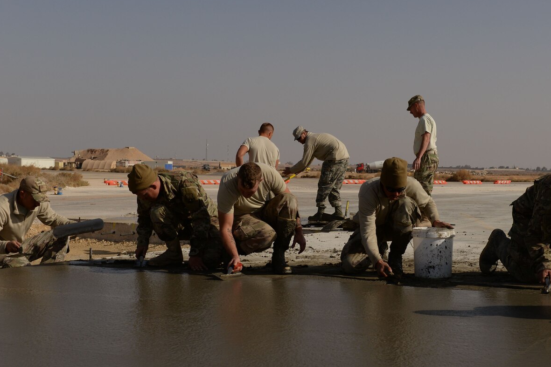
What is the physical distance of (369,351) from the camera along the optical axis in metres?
3.59

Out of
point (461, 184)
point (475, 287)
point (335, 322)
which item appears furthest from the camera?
point (461, 184)

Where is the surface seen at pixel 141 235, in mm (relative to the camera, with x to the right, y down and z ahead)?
(-1295, 517, 7044)

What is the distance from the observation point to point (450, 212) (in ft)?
45.0

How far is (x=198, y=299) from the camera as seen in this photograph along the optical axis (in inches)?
204

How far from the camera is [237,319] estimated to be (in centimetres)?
447

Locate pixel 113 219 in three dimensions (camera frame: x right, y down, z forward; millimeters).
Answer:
(-2795, 640, 12632)

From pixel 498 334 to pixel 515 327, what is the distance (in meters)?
0.24

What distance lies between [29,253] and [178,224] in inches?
63.2

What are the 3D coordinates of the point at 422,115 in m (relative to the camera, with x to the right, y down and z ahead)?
(2.01, -0.93, 9.50)

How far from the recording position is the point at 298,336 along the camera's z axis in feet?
13.0

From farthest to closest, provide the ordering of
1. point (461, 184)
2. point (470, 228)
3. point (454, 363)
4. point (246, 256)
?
point (461, 184) > point (470, 228) > point (246, 256) > point (454, 363)

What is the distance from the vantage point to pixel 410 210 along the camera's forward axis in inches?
237

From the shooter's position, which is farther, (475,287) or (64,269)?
(64,269)

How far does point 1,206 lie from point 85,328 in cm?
297

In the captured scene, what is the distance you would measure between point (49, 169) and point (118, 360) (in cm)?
5138

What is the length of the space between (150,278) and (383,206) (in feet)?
6.97

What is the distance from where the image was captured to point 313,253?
807 cm

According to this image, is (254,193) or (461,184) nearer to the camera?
(254,193)

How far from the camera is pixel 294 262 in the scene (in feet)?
24.1

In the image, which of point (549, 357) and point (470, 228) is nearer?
point (549, 357)

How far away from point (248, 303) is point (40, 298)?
1.58 m

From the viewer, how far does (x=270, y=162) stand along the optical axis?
10242 mm
